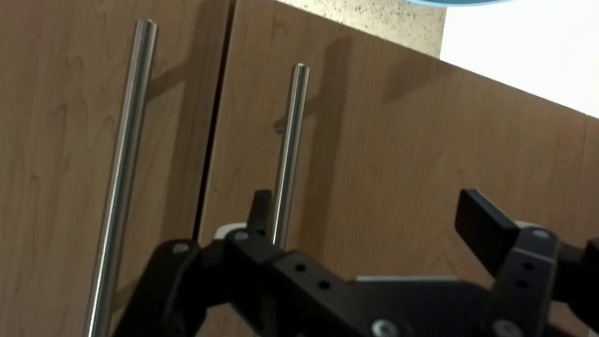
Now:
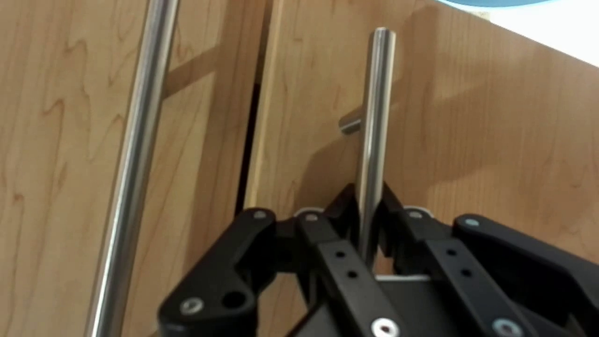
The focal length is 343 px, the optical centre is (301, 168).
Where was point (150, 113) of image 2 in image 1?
[137, 120]
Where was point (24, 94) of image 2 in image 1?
[35, 99]
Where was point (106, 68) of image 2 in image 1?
[98, 79]
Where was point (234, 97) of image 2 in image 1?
[200, 101]
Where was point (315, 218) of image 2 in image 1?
on the gripper
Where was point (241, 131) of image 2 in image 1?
[205, 128]
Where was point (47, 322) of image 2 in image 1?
[60, 268]
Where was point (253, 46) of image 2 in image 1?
[216, 60]
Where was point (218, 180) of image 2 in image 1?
[187, 166]
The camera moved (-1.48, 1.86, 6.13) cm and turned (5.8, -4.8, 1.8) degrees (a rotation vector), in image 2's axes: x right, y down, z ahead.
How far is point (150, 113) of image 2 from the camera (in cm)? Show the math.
In image 1: (137, 120)
Lens distortion: small
Without the rotation = (137, 120) rotated by (-5.8, 4.8, -1.8) degrees = (171, 161)
Disparity in y = 161 - 113 = 48 px
Pixels from centre = 161 - 168 = -7 px
Depth = (focal length * move down - pixels from centre * move ahead) / disparity = (343 * 1.86 - (-7) * 6.13) / 48 = (637.98 - (-42.91)) / 48 = 680.89 / 48 = 14.2 cm
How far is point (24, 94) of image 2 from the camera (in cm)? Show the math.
In image 1: (35, 99)
Lens distortion: small
Without the rotation = (35, 99) rotated by (-5.8, 4.8, -1.8) degrees = (80, 145)
Disparity in x = 80 - 24 = 56 px
Pixels from centre = 80 - 301 = -221 px
Depth = (focal length * move right - pixels from centre * move ahead) / disparity = (343 * (-1.48) - (-221) * 6.13) / 56 = (-507.64 - (-1354.73)) / 56 = 847.09 / 56 = 15.1 cm
